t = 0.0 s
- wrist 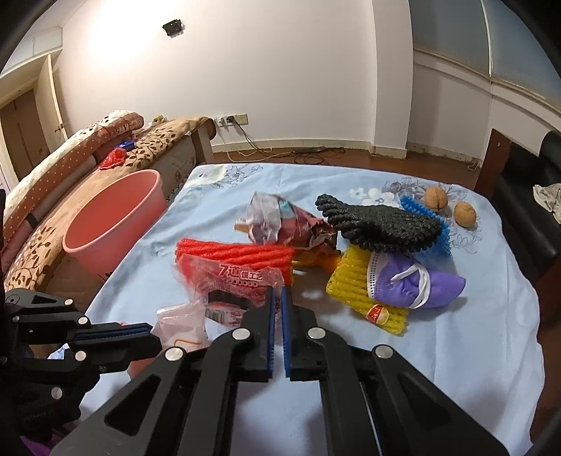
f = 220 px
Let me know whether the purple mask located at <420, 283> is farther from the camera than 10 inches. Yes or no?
No.
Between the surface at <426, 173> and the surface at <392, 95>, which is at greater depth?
The surface at <426, 173>.
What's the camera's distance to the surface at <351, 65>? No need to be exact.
44 inches.
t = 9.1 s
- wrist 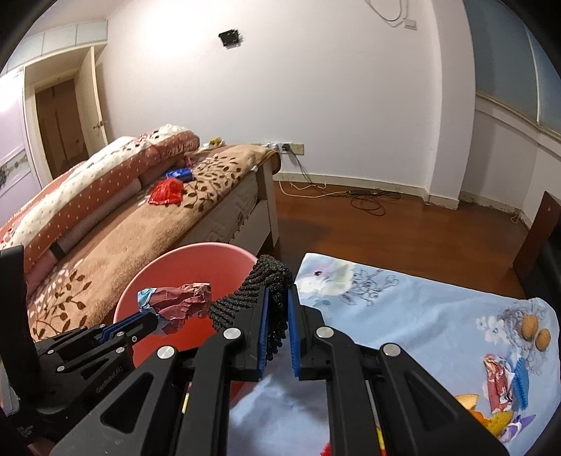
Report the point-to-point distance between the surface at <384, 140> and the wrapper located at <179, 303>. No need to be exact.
63 inches.
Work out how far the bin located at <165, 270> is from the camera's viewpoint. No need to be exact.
12 inches.
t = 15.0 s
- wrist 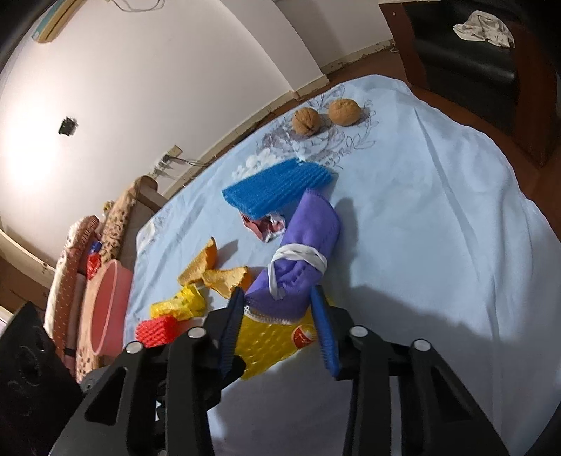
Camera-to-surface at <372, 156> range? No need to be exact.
7 inches.
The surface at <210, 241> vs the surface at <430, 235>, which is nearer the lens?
The surface at <430, 235>.
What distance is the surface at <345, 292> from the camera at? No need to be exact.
5 inches.
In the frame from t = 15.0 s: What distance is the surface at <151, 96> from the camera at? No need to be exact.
45 inches.
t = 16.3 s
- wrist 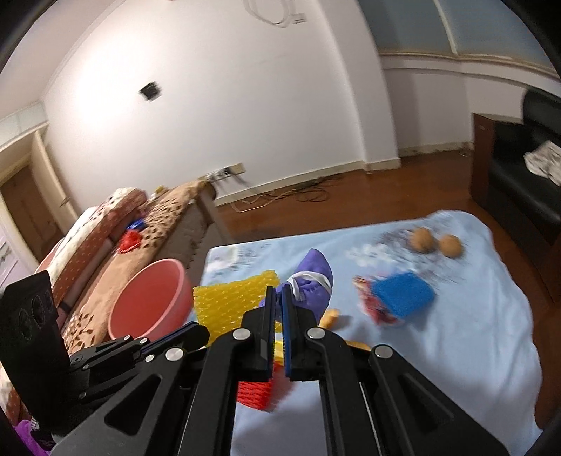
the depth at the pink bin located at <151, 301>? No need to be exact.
18 inches.
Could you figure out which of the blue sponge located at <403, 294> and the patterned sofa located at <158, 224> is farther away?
The patterned sofa.
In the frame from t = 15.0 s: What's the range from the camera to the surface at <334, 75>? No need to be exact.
54 inches.
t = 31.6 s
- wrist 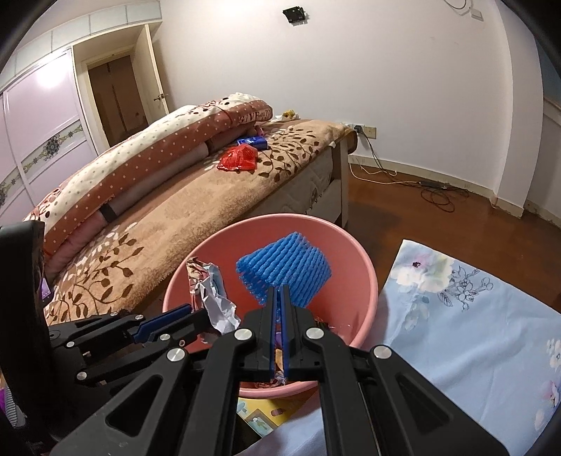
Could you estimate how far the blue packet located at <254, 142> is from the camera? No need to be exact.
21 inches.
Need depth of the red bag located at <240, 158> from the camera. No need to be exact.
19 inches.
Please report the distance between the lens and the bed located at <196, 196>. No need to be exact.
17 inches.
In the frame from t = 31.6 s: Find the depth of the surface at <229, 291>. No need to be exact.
12 inches.
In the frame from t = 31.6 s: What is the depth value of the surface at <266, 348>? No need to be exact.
3 inches.
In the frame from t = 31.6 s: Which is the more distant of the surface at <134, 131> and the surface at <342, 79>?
The surface at <134, 131>.
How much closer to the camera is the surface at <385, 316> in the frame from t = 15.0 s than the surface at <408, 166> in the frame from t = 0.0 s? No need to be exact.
49 inches.
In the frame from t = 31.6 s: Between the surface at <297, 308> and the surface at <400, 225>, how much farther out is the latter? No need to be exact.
35 inches.
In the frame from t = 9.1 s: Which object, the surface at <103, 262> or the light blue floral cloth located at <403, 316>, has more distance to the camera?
The surface at <103, 262>.
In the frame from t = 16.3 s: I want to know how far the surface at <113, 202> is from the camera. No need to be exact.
28 inches.
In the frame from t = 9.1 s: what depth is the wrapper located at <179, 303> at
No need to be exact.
8 inches.
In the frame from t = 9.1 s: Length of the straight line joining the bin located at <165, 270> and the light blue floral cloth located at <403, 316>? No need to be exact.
14 inches.
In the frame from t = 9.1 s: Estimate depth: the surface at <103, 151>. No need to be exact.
26 inches.
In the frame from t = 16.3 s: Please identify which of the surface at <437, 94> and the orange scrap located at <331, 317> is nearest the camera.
The orange scrap located at <331, 317>.
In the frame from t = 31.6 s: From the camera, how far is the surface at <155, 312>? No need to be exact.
12 inches.
